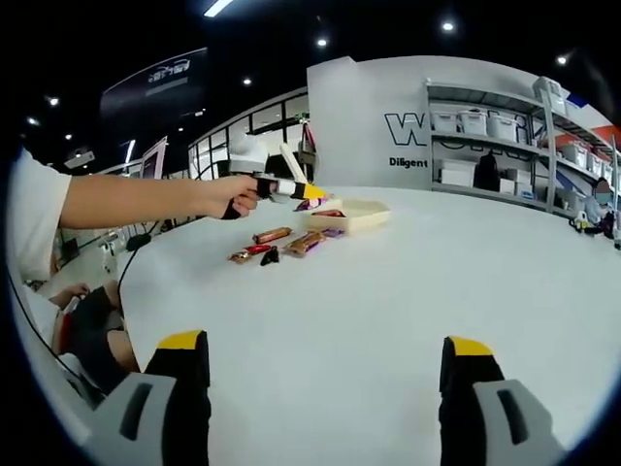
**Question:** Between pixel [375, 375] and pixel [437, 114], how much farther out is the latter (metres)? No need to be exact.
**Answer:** about 1.40 metres

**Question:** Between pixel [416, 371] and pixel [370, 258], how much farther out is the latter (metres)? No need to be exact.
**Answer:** about 0.18 metres

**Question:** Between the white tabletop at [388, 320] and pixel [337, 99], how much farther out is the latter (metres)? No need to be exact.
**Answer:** about 2.17 metres

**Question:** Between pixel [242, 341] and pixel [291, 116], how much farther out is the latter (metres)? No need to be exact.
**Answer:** about 3.07 metres

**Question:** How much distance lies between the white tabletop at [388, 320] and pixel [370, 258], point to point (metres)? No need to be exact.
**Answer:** about 0.13 metres

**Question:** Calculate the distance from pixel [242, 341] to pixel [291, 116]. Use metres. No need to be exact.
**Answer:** about 3.98 metres

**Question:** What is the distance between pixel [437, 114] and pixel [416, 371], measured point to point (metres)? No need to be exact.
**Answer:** about 2.28 metres

